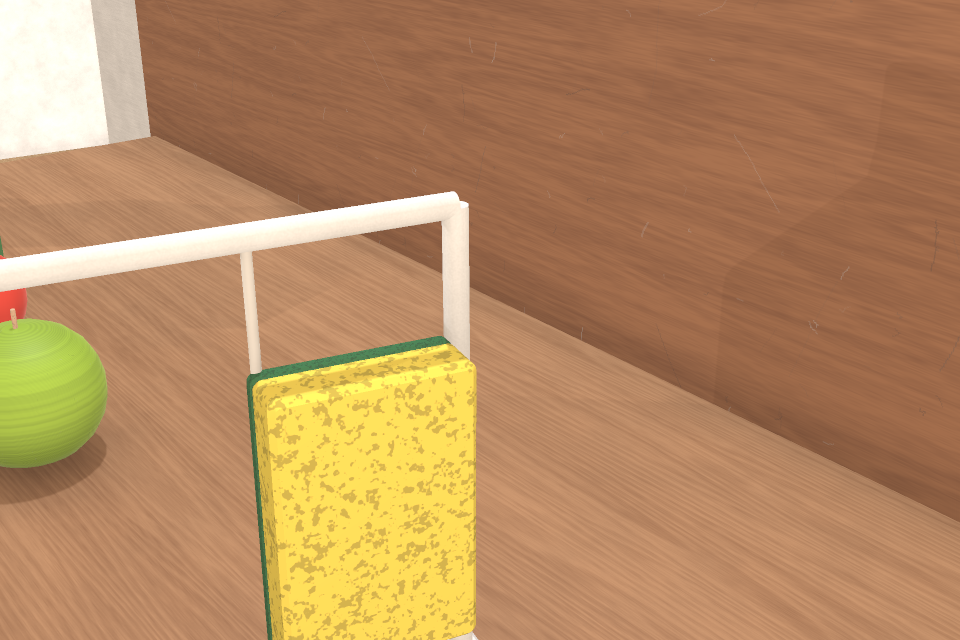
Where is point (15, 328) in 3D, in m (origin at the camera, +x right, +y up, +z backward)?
(-0.236, -0.004, -0.615)

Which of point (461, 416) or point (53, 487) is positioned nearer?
point (461, 416)

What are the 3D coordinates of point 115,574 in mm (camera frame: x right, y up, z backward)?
(-165, -115, -546)

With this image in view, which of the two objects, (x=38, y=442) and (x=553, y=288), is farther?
(x=553, y=288)

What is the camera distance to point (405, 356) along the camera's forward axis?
0.392 m

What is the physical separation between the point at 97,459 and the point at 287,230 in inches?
12.89

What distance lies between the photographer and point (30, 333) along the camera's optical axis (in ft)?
2.006

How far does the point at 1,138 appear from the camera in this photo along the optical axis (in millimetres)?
3944

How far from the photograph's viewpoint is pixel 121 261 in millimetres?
346

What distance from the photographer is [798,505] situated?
0.597 m

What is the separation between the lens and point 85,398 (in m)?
0.613

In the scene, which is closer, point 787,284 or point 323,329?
point 787,284

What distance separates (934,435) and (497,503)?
0.214 metres

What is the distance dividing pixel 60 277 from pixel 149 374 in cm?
40.5

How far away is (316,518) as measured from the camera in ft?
1.255

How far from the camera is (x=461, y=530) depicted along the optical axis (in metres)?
0.410

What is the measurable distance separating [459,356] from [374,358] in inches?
1.08
